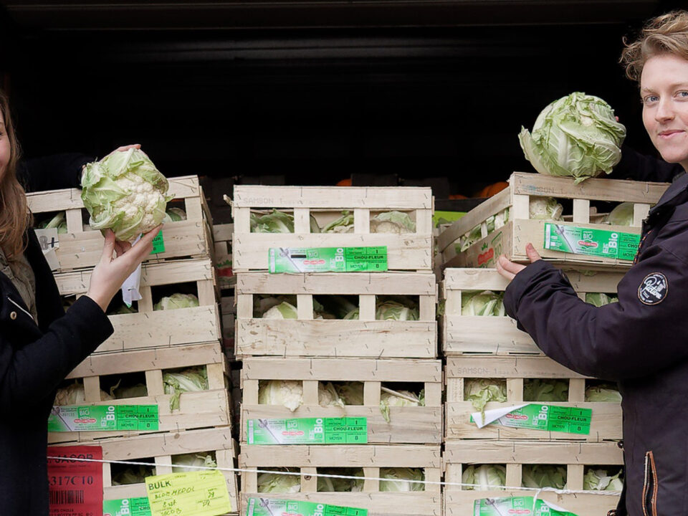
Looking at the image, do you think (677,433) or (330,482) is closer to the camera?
(677,433)

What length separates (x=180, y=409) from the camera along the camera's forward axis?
279 centimetres

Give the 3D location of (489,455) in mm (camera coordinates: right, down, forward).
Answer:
(576, 780, 2777)

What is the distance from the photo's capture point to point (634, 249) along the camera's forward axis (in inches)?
108

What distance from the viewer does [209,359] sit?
111 inches

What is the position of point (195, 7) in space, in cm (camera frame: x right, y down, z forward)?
(-87, -146, 409)

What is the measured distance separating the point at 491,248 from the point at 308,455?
1.13 meters

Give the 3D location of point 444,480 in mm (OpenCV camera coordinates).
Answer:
(406, 896, 2830)

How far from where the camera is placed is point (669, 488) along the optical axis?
201 cm

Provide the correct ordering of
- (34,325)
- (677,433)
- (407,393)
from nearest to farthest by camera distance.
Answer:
1. (677,433)
2. (34,325)
3. (407,393)

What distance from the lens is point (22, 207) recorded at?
99.8 inches

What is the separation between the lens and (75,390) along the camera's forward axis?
2826mm

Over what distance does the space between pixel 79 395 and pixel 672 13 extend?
2679mm

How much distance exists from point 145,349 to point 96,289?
40 cm

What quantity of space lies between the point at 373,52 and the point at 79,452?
3182 millimetres

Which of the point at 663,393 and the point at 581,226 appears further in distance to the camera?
the point at 581,226

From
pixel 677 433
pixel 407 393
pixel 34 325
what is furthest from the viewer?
pixel 407 393

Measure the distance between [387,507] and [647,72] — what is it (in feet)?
6.10

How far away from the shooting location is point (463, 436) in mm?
2781

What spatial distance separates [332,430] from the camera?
9.09 feet

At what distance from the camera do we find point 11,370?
7.39 ft

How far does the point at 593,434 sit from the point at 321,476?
111 cm
